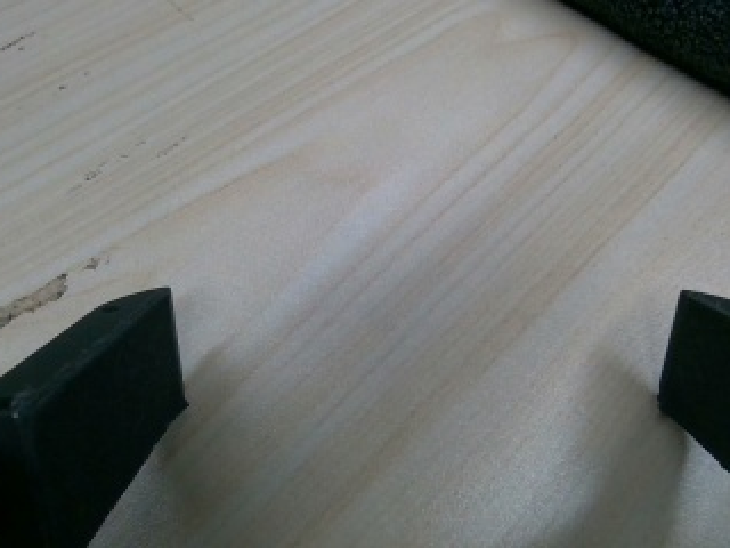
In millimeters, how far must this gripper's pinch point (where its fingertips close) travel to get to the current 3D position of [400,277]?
9

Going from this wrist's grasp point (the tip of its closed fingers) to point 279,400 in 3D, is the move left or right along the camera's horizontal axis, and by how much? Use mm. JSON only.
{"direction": "left", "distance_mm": 29}

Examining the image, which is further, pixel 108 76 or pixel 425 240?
pixel 108 76

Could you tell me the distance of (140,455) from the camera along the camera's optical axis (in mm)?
76

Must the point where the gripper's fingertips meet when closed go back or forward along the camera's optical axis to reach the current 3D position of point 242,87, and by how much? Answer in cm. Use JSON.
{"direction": "forward", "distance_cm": 2.3}

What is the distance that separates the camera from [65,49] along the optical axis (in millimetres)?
144

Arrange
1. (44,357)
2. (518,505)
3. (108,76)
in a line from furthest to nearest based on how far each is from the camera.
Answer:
(108,76)
(518,505)
(44,357)

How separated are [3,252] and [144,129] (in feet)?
0.145

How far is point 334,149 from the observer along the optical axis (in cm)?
12.6

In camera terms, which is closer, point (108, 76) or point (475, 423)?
point (475, 423)

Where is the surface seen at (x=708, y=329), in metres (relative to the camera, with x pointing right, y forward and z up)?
(0.052, 0.073, -0.008)

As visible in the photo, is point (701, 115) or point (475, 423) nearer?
point (475, 423)

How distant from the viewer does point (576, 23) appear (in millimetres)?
146

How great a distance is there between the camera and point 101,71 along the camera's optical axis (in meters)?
0.140

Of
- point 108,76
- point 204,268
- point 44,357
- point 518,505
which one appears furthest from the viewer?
point 108,76

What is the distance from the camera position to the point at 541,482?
90mm

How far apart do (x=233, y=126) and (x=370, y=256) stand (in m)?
0.053

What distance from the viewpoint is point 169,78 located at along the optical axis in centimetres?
13.8

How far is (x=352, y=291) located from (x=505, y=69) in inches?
3.14

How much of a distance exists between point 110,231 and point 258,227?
34 mm

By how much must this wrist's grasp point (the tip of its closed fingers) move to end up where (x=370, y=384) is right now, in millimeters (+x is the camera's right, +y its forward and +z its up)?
(-11, -14, -15)

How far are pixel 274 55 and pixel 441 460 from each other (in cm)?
11.6

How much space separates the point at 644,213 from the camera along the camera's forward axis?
11.6 cm

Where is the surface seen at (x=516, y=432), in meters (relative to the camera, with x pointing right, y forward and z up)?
(0.029, 0.094, -0.030)

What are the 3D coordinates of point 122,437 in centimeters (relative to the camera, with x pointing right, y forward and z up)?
(-3.5, 7.1, -2.3)

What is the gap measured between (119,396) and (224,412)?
2.9cm

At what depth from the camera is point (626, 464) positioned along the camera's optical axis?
91 millimetres
